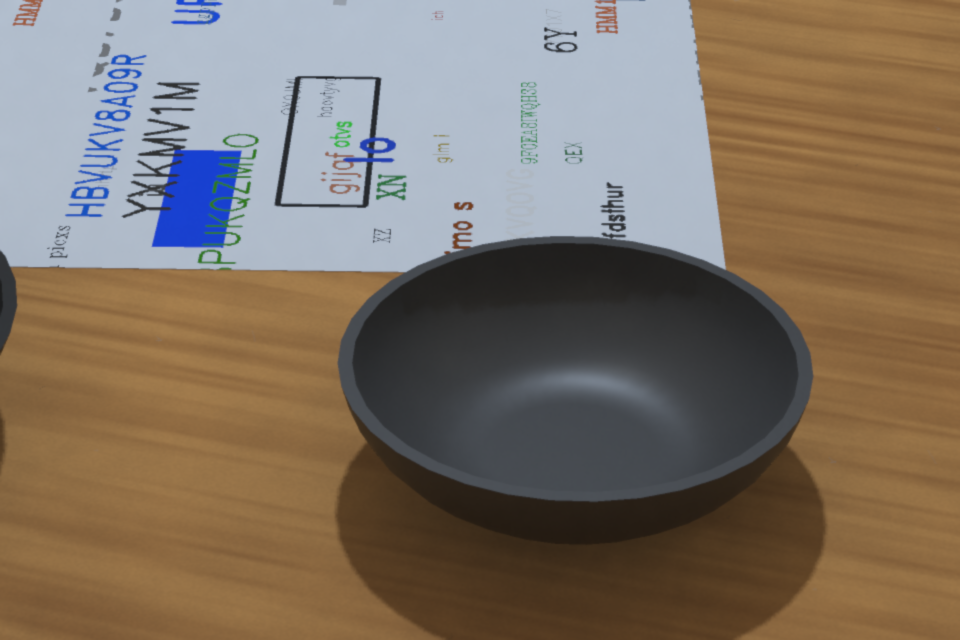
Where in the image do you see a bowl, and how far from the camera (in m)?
(574,385), 0.547 m

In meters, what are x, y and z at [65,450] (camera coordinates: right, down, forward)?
(-0.088, 0.028, 0.532)

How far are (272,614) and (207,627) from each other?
0.01m

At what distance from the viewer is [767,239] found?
608 mm

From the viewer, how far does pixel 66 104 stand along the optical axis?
663mm

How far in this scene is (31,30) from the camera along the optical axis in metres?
0.70

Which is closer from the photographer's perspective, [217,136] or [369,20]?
[217,136]

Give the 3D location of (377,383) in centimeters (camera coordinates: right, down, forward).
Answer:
(-2.2, 1.3, 52.4)

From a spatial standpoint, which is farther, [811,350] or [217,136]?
[217,136]

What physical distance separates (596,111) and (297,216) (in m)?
0.09

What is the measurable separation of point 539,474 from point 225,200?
14.1cm

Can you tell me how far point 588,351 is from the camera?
55.1 cm

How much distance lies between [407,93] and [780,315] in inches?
6.91

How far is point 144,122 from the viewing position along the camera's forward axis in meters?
0.66

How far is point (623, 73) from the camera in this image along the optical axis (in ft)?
2.23

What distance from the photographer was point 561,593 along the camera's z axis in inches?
19.42

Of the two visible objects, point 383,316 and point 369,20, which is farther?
point 369,20

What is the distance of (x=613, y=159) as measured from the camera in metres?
0.64
